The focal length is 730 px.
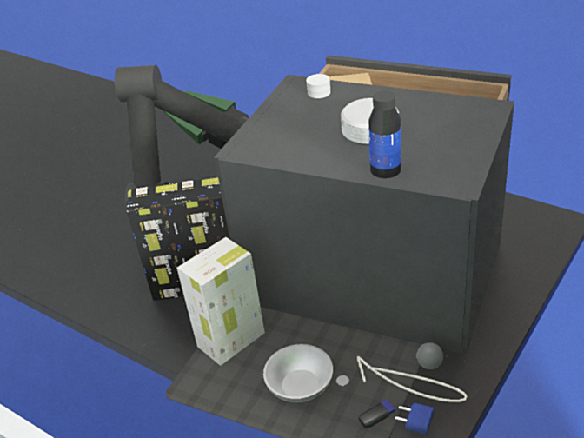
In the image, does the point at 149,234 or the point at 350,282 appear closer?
the point at 350,282

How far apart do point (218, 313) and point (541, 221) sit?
2.124 ft

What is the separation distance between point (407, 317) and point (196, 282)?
325 mm

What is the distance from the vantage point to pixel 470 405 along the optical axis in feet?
3.436

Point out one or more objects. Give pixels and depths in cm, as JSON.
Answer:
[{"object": "plug", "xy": [418, 418], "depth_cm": 101.4}, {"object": "bottle", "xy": [384, 136], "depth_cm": 96.0}]

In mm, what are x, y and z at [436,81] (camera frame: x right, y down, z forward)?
(256, -244, 1285)

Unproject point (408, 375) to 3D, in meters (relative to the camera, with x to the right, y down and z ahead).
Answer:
(0.174, 0.236, 1.096)

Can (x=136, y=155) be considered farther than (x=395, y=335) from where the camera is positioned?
Yes

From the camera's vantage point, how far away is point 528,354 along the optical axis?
224.3 centimetres

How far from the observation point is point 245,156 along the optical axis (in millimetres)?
1079

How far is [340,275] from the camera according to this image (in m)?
1.124

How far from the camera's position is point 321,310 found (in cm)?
119.1

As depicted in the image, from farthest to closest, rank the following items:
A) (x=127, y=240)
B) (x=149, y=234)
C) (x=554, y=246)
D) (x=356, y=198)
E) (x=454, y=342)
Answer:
(x=127, y=240) → (x=554, y=246) → (x=149, y=234) → (x=454, y=342) → (x=356, y=198)

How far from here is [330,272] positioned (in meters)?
1.129

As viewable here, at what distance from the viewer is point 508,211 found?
138.8 centimetres

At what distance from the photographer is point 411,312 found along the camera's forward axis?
1.111 meters

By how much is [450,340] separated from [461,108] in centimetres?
36.0

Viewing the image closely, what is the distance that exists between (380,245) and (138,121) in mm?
524
